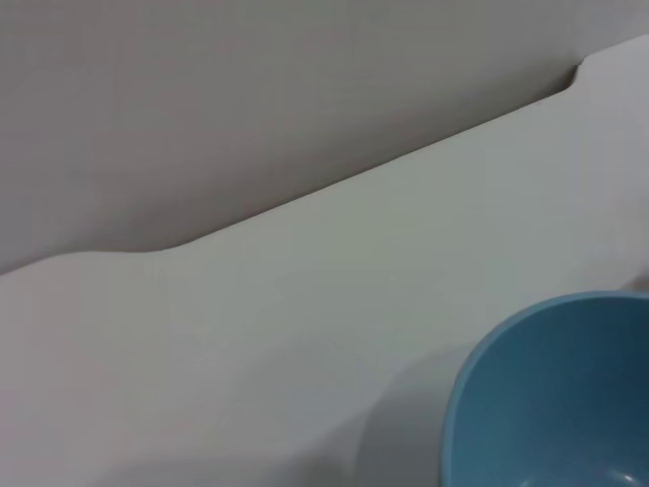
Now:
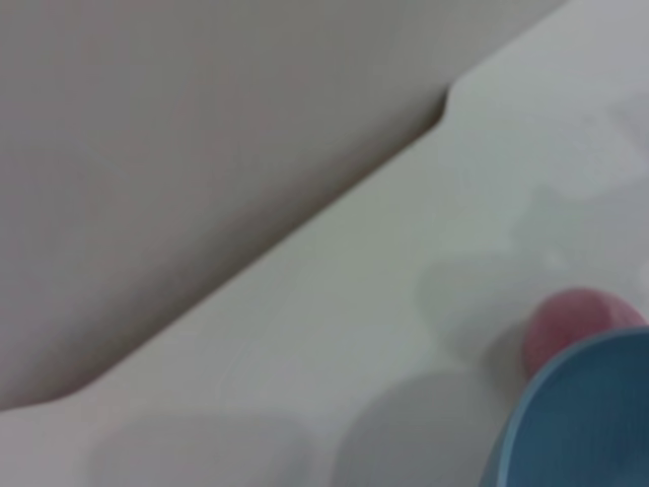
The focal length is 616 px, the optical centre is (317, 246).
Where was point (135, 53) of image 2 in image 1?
out of view
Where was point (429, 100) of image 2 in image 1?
[555, 69]
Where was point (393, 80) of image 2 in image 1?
[530, 25]
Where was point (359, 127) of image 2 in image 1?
[484, 68]
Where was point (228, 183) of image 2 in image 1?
[350, 76]
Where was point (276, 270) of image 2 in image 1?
[379, 181]
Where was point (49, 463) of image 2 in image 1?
[119, 302]
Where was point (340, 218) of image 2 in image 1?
[452, 149]
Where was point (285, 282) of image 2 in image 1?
[388, 193]
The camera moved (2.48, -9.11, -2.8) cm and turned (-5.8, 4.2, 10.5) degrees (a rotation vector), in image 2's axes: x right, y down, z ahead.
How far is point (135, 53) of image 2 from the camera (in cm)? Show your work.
In image 1: out of view, so can't triangulate
Depth ≈ 26.1 cm
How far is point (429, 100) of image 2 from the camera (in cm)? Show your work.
In image 1: (555, 69)
Lens distortion: small
Without the rotation = (555, 69) rotated by (5.8, -4.2, -10.5) degrees = (471, -33)
Parallax in y = -33 − 100 = -133 px
Pixels from centre = -33 − 246 = -279 px
Depth = (focal length × move down − pixels from centre × move ahead) ÷ parallax = (616 × (-9.11) − (-279) × (-2.8)) ÷ (-133) = (-5611.76 − 781.2) ÷ (-133) = -6392.96 ÷ (-133) = 48.1 cm
